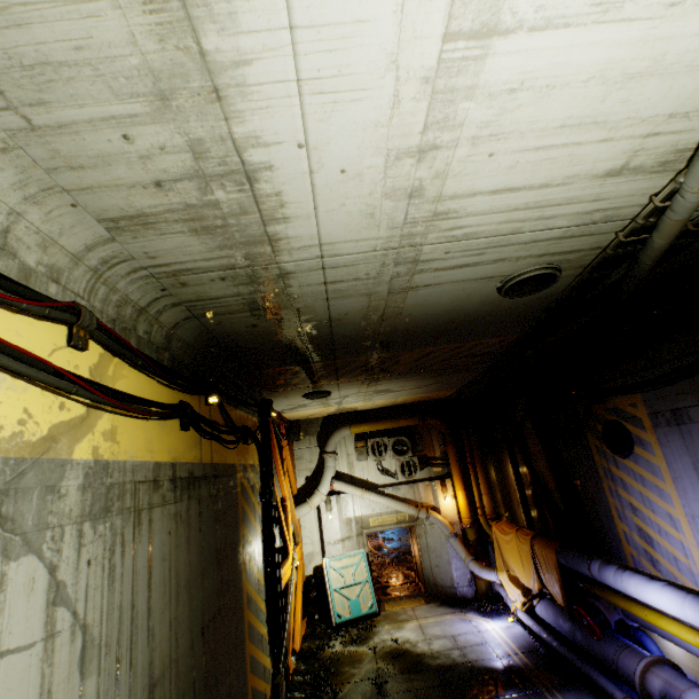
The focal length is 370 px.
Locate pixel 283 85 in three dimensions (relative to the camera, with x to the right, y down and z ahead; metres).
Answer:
(-0.38, -1.52, 2.15)

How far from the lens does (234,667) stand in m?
5.48

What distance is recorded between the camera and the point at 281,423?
1284 cm

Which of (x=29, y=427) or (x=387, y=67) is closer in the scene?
(x=387, y=67)

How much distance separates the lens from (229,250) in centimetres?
356

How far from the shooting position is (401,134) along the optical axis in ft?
8.48

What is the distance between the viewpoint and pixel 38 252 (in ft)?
9.11

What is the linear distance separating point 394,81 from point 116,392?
11.1 ft

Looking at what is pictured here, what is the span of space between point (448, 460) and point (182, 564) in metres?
12.1

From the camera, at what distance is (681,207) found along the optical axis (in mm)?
3532

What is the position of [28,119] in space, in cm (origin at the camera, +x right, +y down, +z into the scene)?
(-184, -131, 212)

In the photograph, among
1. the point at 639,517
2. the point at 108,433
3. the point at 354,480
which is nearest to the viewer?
the point at 108,433

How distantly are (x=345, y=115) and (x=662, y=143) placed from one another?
268 centimetres

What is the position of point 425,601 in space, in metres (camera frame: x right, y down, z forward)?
(2.75, 9.09, 13.08)

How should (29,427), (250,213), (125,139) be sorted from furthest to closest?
(250,213) → (29,427) → (125,139)

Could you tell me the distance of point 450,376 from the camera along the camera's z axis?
11029mm

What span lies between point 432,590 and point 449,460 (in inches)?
188

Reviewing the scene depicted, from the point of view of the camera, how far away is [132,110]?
84.9 inches

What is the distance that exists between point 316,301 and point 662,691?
346 inches

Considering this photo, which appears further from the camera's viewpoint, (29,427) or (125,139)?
(29,427)

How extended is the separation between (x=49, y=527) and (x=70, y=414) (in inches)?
32.5

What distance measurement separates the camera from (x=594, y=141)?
2.91 metres
